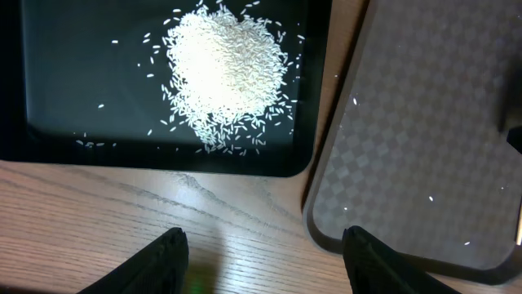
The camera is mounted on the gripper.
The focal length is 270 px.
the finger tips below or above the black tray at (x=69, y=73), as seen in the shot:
below
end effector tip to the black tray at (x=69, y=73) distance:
24.6 cm
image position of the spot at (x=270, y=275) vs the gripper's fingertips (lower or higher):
lower
